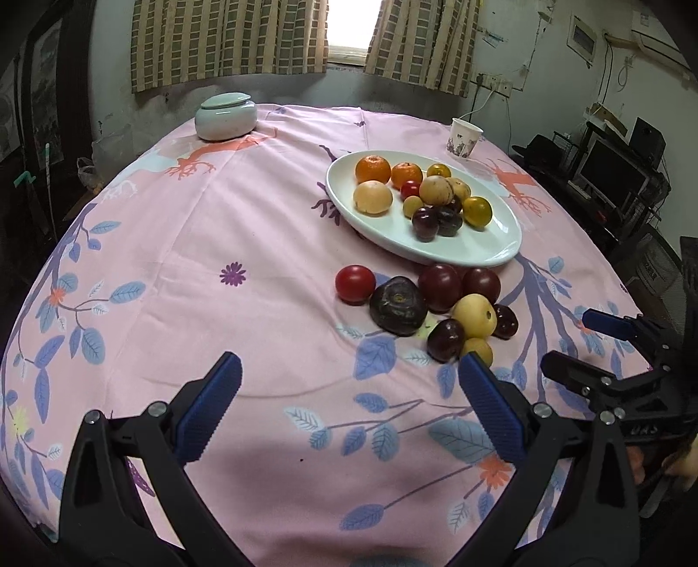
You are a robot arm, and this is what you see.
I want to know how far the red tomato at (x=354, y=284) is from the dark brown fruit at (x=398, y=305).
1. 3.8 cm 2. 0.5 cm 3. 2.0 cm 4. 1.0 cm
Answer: 1
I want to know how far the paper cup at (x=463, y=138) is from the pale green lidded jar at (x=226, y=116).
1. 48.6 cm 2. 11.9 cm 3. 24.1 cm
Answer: 1
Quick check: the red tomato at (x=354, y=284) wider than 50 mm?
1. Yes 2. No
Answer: 2
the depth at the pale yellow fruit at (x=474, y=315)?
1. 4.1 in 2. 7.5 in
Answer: 2
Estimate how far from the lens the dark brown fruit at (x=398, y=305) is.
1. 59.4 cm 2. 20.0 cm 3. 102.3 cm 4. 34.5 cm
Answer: 2
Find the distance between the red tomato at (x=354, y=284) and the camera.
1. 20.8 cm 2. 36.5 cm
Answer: 1
